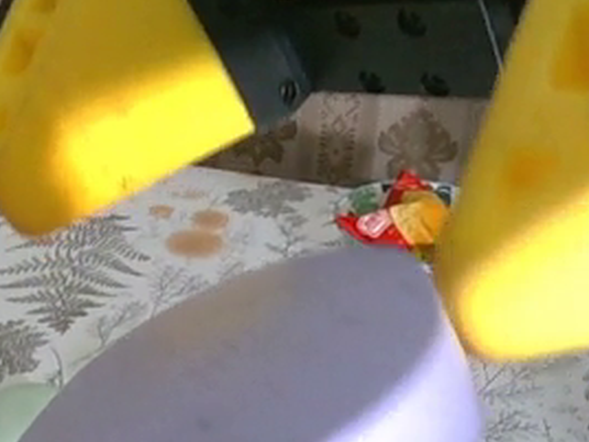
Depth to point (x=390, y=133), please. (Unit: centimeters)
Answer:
74.8 cm.
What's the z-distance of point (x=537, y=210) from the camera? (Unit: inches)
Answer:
Around 3.2 in.
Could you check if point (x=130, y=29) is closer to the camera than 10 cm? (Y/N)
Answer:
N
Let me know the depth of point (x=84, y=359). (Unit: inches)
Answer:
18.9 in, roughly.
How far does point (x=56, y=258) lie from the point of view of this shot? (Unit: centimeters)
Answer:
Maybe 58.0 cm.
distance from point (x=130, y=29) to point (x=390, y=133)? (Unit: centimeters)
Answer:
About 60.2 cm, straight-line.
